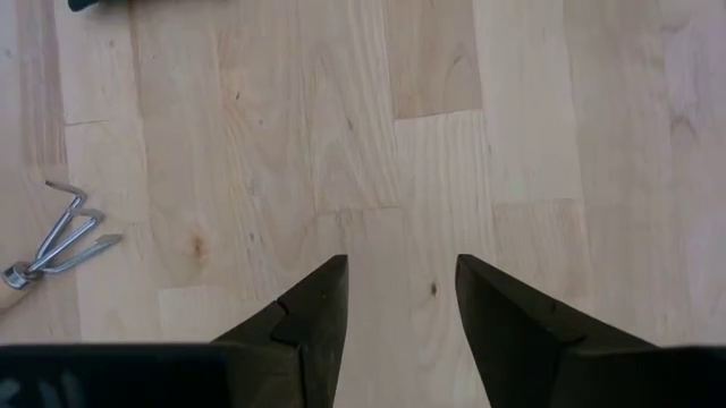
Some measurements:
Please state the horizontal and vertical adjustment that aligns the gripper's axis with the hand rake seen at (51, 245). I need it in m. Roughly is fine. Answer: left 0.19m / down 0.04m
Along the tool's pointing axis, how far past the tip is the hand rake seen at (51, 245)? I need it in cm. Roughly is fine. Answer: 9cm
